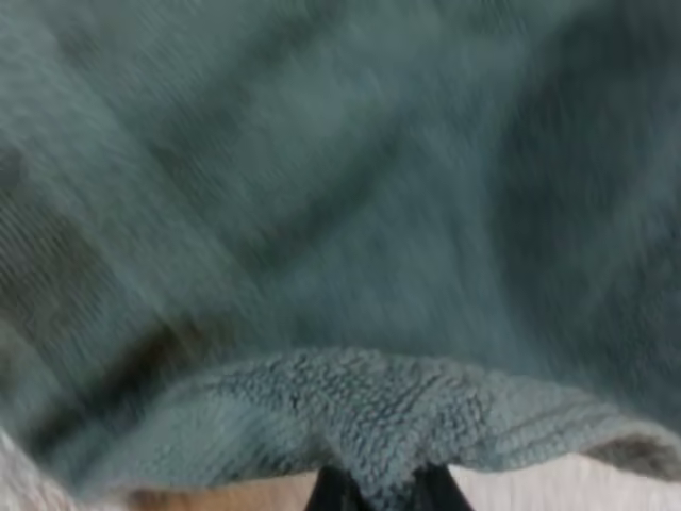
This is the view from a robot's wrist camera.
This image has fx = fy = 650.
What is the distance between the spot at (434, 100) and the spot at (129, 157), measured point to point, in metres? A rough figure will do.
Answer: 0.06 metres
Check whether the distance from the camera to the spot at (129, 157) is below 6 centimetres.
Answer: No
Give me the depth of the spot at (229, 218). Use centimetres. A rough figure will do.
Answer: 12 centimetres
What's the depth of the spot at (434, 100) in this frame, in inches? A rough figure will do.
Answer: 5 inches
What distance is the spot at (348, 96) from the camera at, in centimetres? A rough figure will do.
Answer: 13 centimetres
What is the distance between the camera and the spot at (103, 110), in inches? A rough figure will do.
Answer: 5 inches
